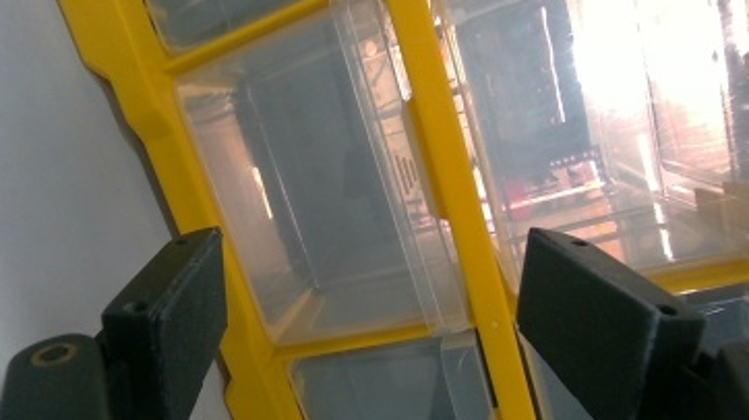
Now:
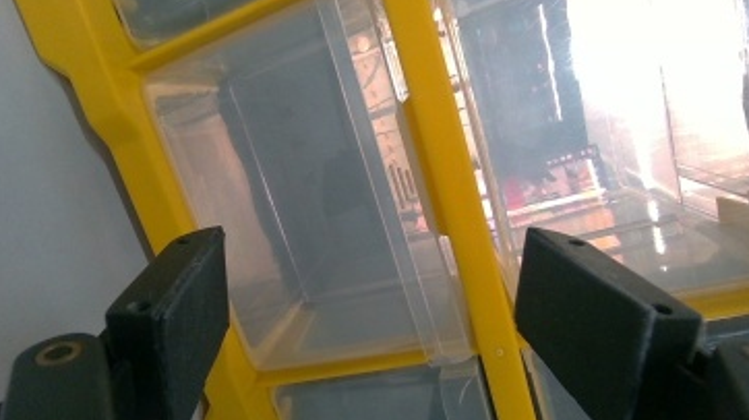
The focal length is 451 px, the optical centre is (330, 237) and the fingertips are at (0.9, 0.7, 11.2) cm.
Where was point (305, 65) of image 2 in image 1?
[316, 68]
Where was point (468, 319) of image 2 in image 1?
[466, 297]
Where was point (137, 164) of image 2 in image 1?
[168, 158]
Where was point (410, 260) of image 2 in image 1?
[416, 249]
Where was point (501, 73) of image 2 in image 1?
[501, 76]
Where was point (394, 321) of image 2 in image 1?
[398, 302]
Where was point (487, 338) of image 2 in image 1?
[483, 313]
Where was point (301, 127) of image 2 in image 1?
[311, 124]
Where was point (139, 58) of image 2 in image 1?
[172, 63]
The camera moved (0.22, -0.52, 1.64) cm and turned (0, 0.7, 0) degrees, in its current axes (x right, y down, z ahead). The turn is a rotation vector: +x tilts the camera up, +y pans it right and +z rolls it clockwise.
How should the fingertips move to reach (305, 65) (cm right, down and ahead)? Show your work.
In image 1: (316, 68)
Lens distortion: small
Without the rotation = (316, 68) rotated by (0, -0.7, 0) degrees = (310, 68)
Disparity in x = 310 - 305 = 5 px, too small to triangulate
Estimated depth ~ 13.6 cm
Right of the camera = (x - centre x) * depth / focal length = (305 - 330) * 13.6 / 451 = -0.8 cm
Down from the camera = (y - centre y) * depth / focal length = (65 - 237) * 13.6 / 451 = -5.2 cm
Offset = (right, down, depth) - fingertips = (-0.8, -5.2, 13.6) - (0.9, 0.7, 11.2) = (-1.7, -5.9, 2.4) cm
Between the fingers? no
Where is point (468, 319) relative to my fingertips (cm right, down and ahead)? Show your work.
In image 1: (466, 297)
Lens distortion: small
Without the rotation = (466, 297) rotated by (0, -0.7, 0) degrees = (460, 297)
Disparity in y = 297 - 319 = -22 px
Pixels from centre = 297 - 237 = 60 px
Depth = (focal length * move down - pixels from centre * move ahead) / disparity = (451 * (-0.52) - 60 * 1.64) / (-22) = (-234.52 - 98.4) / (-22) = -332.92 / (-22) = 15.1 cm
Right of the camera = (x - centre x) * depth / focal length = (468 - 330) * 15.1 / 451 = 4.6 cm
Down from the camera = (y - centre y) * depth / focal length = (319 - 237) * 15.1 / 451 = 2.7 cm
Offset = (right, down, depth) - fingertips = (4.6, 2.7, 15.1) - (0.9, 0.7, 11.2) = (3.7, 2.0, 3.9) cm
Between the fingers? no
